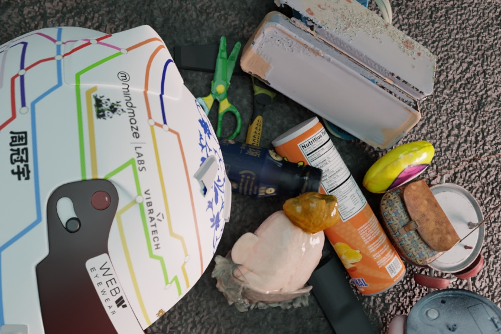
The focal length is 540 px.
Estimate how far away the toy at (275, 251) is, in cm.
58.4
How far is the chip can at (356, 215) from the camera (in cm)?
64.3
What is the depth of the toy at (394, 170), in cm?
65.9
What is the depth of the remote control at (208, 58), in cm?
64.7
